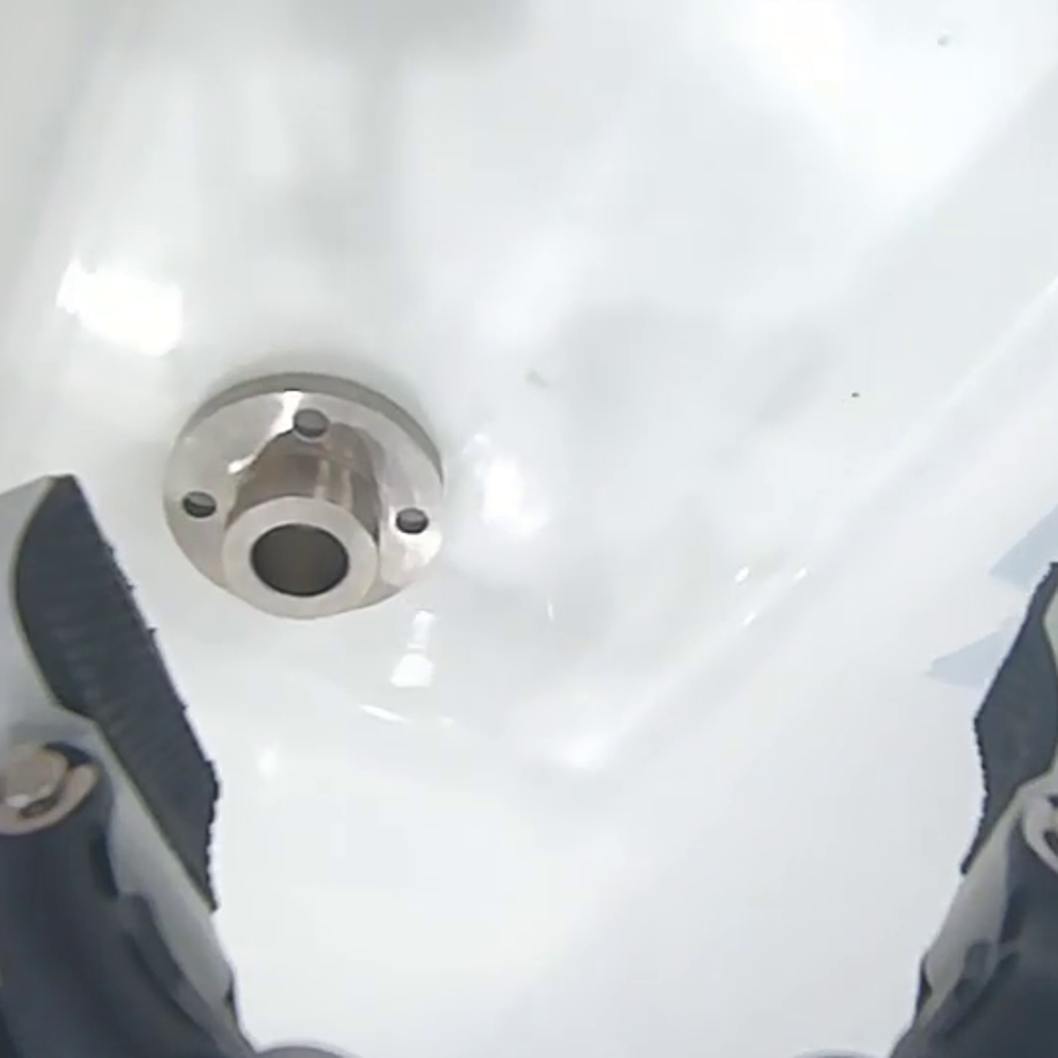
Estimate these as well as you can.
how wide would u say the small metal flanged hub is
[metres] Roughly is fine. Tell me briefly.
0.05m or so.
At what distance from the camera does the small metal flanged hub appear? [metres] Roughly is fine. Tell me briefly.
0.17m, roughly.
